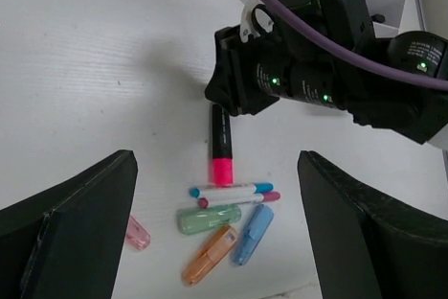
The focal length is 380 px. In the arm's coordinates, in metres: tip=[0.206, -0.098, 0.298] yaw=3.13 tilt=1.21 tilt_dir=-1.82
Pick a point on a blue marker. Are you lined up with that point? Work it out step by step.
Blue marker: at (257, 227)
Spot straight below the gripper: (79, 193)
Error right in the picture ≈ 0.221 m
Error up in the picture ≈ -0.039 m
Picture right, in the arm's axes = (cos(yaw), sin(yaw)) = (cos(3.13), sin(3.13)) = (-1.000, 0.012)
Picture up, in the arm's axes = (-sin(yaw), cos(yaw)) = (-0.012, -1.000)
Move = error right · picture right + error up · picture up = 0.221 · (-1.000, 0.012) + (-0.039) · (-0.012, -1.000) = (-0.221, 0.042) m
Target = tip + move = (0.206, -0.098) + (-0.221, 0.042) = (-0.015, -0.056) m
Distance to move = √((-0.221)² + 0.042²) = 0.225 m
Lined up (within 0.02 m)? 0.225 ≥ 0.02, so no
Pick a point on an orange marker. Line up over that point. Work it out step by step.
Orange marker: at (222, 241)
Spot straight below the gripper: (79, 193)
Error right in the picture ≈ 0.170 m
Error up in the picture ≈ -0.055 m
Picture right, in the arm's axes = (cos(yaw), sin(yaw)) = (cos(3.13), sin(3.13)) = (-1.000, 0.012)
Picture up, in the arm's axes = (-sin(yaw), cos(yaw)) = (-0.012, -1.000)
Move = error right · picture right + error up · picture up = 0.170 · (-1.000, 0.012) + (-0.055) · (-0.012, -1.000) = (-0.169, 0.057) m
Target = tip + move = (0.206, -0.098) + (-0.169, 0.057) = (0.037, -0.041) m
Distance to move = √((-0.169)² + 0.057²) = 0.178 m
Lined up before moving (within 0.02 m)? 0.178 ≥ 0.02, so no
